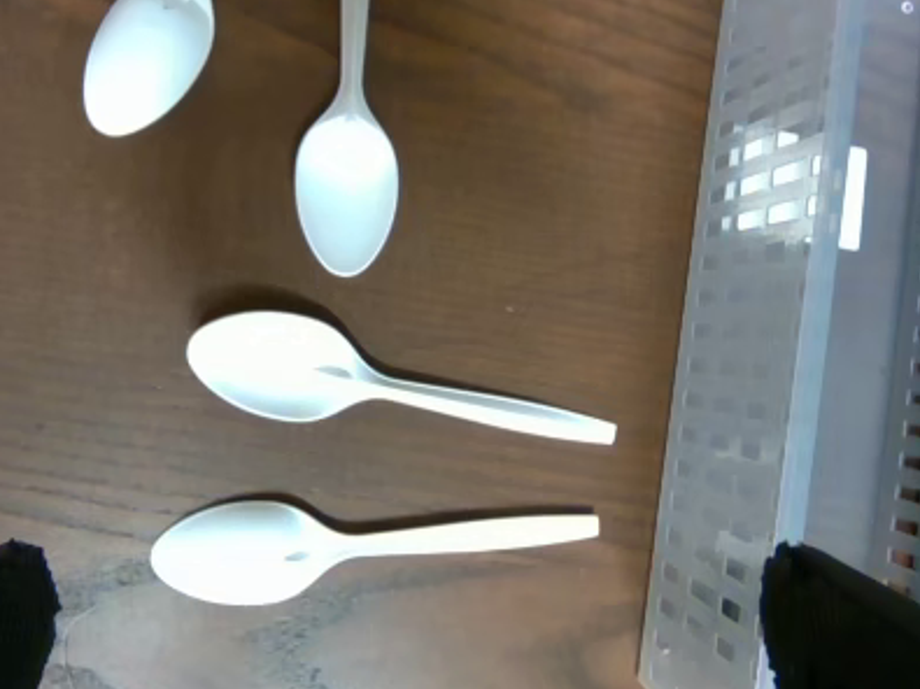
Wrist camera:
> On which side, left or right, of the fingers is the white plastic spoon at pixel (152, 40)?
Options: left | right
left
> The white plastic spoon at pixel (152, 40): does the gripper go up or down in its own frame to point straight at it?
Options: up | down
up
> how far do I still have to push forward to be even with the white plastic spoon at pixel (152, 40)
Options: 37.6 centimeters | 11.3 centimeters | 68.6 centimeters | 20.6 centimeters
20.6 centimeters
